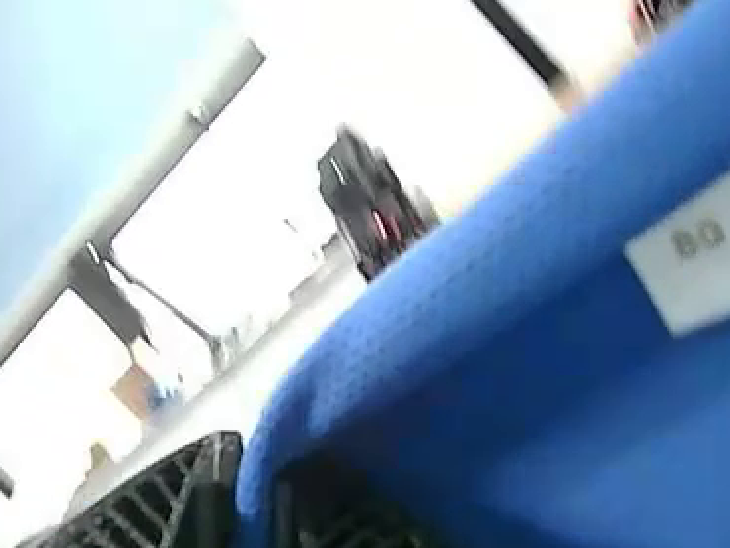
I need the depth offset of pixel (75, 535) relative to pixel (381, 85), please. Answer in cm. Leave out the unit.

-190

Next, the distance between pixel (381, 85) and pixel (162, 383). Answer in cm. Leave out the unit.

109

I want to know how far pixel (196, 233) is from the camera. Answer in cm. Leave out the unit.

235

